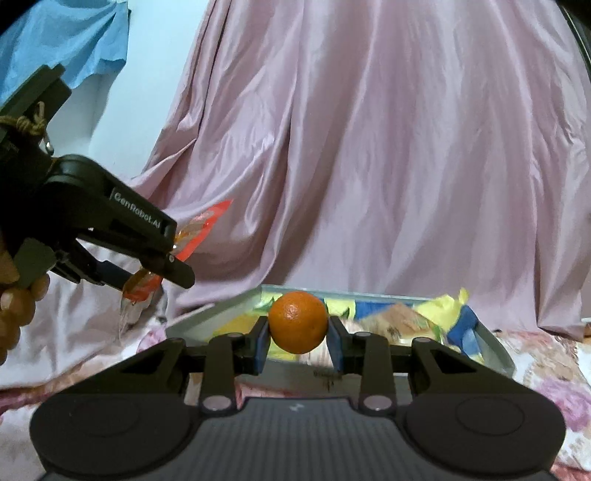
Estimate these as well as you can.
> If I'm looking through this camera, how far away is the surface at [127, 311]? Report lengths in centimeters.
Its depth is about 38.6 cm.
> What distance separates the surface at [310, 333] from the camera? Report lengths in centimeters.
Somewhere near 12.1 cm.
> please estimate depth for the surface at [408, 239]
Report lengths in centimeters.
That's 47.6 cm.
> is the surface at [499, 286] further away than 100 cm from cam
nope
